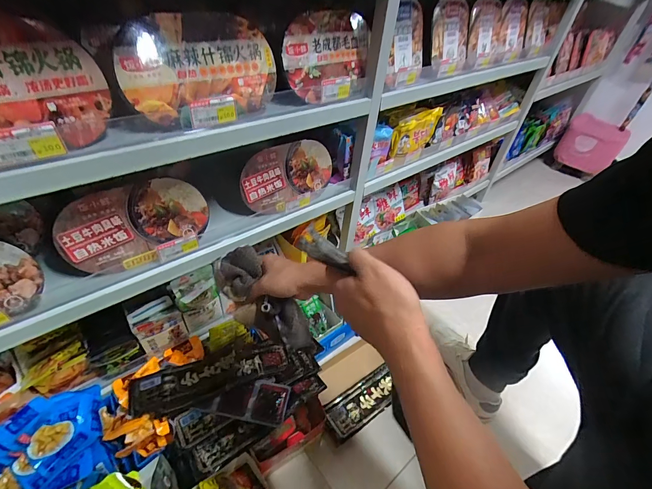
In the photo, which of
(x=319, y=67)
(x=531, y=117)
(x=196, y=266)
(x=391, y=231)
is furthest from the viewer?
(x=531, y=117)

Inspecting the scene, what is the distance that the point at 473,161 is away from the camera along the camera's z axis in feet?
3.88

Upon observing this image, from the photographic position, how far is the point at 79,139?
380 mm

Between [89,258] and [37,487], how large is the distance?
13.99 inches

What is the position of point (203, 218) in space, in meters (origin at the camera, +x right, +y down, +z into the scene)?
(-0.226, -0.047, 0.588)

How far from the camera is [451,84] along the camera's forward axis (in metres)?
0.72

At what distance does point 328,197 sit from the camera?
0.75 meters

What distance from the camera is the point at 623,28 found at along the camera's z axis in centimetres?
102.1

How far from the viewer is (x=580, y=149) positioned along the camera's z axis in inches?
49.74

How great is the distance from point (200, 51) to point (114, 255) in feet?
1.11

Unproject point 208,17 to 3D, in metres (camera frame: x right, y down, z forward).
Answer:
(-0.149, -0.289, 0.406)

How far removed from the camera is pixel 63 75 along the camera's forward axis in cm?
34.7

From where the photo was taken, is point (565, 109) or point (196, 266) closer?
point (196, 266)

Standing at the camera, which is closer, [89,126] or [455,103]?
[89,126]

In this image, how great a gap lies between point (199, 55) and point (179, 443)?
631 millimetres

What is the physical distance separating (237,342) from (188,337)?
0.12 metres

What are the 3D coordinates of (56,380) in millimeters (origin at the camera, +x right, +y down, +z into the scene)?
(-491, 248, 581)

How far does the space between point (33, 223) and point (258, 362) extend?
0.46m

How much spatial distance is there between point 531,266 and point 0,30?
57.1 centimetres

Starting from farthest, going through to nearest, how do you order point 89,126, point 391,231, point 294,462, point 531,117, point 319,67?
point 531,117, point 391,231, point 294,462, point 319,67, point 89,126

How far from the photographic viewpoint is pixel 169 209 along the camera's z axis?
54.3 cm

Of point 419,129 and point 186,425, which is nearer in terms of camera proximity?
point 186,425

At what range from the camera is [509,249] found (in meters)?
0.34
